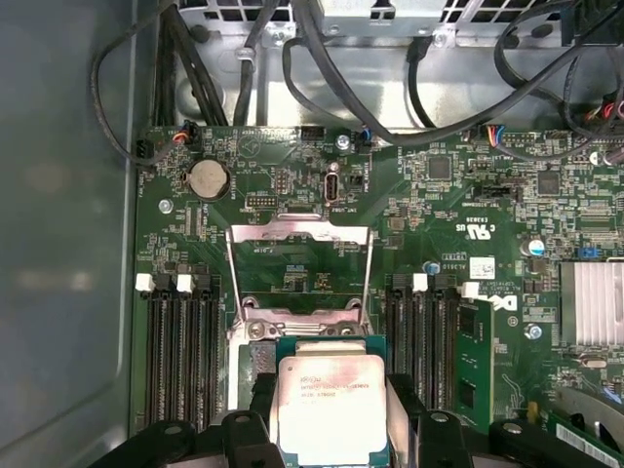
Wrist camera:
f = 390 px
> Is the surface at column 42, row 226 farther from the camera than the surface at column 104, row 406, or is it the other way around?
surface at column 104, row 406
> Checking: how far is the surface at column 351, row 149 from my camera right now? Use centimetres.
20.8
> Report the depth value at the surface at column 373, row 361. Use centimetres.
15.4
> Tell me if the surface at column 596, row 435 is farther away than the surface at column 222, row 293. (yes/no)
no
> the camera and the surface at column 75, row 252 more than 40 centimetres apart? (yes/no)
no
